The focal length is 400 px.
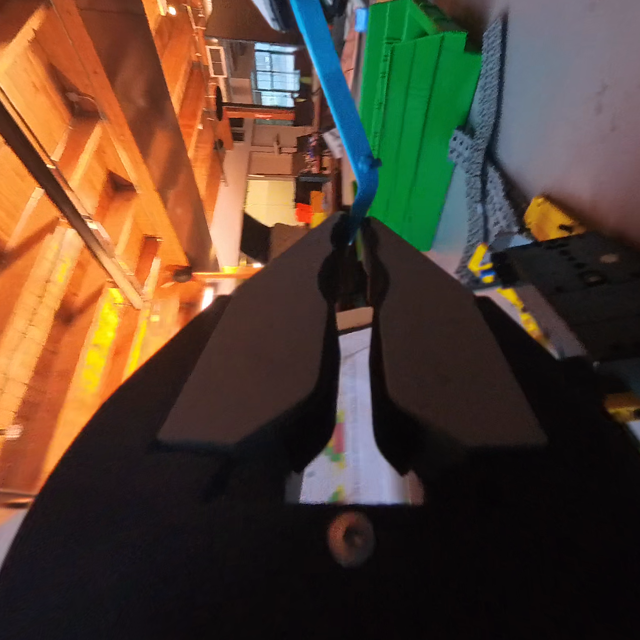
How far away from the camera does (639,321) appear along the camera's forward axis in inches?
6.21

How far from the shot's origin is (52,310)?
4.516 metres

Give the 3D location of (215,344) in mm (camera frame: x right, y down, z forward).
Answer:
(-21, 4, 86)

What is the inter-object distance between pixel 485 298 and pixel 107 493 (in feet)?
0.260

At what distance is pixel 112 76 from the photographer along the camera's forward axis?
4.123 m

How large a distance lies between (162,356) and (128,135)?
18.944 ft

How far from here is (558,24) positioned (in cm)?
24.7

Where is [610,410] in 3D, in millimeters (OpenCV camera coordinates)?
(108, 32, 146)

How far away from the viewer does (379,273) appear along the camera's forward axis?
0.101 meters

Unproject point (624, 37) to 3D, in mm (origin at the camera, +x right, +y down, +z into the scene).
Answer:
(174, -161, 191)

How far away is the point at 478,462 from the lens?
0.064 meters

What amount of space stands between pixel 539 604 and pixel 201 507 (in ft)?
0.142

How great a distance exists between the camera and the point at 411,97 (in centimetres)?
38.7

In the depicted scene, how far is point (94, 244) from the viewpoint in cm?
443.5

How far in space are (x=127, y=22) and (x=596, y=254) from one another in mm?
4875

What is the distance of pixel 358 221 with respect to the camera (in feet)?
0.427
